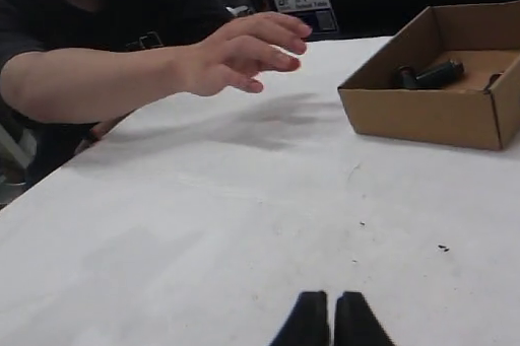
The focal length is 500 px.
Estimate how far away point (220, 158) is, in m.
0.563
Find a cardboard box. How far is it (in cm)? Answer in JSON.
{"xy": [418, 116], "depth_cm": 41.5}
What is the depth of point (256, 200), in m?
0.467
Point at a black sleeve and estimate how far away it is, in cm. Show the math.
Position in the image: (197, 11)
Endpoints: (170, 12), (220, 1)
Span in pixels = √((220 - 170)² + (12 - 1)²) = 51 px
Physical span ≈ 9.2 cm
Distance from the camera = focal length · physical span / span in pixels = 500 · 9.2 / 51 = 90.2 cm
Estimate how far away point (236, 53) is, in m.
0.518
